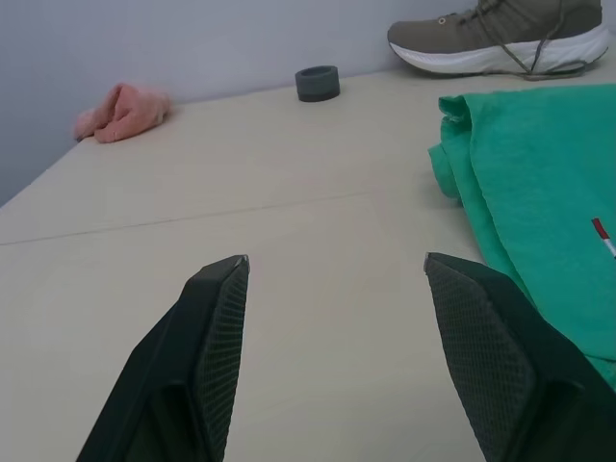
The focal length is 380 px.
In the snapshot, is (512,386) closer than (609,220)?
Yes

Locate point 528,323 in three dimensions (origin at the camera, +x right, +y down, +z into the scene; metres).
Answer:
(0.038, 0.016, 0.065)

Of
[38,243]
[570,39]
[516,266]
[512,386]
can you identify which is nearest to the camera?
[512,386]

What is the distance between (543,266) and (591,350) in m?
0.052

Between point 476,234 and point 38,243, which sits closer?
point 476,234

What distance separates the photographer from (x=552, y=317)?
18.1 cm

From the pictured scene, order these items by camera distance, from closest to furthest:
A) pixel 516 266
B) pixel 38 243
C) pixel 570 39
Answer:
pixel 516 266, pixel 38 243, pixel 570 39

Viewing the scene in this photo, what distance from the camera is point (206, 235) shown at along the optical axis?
0.303 meters

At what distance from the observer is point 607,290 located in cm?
18.6

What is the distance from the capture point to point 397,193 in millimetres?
306

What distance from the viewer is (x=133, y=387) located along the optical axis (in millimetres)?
60

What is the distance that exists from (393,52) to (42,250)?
0.549 meters

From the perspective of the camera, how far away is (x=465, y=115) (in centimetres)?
26.6

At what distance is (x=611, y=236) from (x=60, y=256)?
1.280 feet

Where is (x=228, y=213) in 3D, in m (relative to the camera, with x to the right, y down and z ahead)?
(-0.068, -0.017, 0.325)

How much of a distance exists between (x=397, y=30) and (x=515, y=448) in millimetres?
590

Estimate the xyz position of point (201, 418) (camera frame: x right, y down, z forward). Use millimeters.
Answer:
(-18, 31, 62)

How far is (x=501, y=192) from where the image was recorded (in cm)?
23.3

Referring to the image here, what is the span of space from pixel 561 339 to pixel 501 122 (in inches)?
9.32

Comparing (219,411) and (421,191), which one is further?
(421,191)

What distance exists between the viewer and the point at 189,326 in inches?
2.66

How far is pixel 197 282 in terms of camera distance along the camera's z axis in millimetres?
79

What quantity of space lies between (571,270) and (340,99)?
0.405 m
